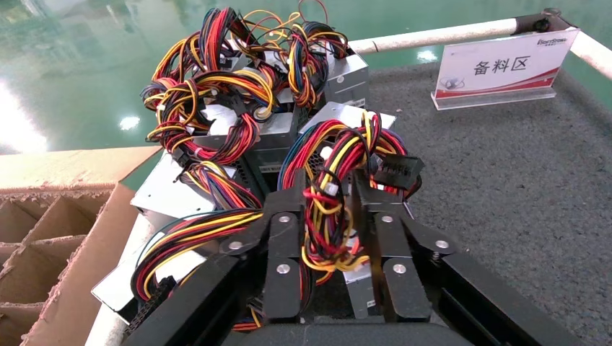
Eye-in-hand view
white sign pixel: (499, 69)
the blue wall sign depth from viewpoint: blue wall sign not found
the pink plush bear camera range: not in the image
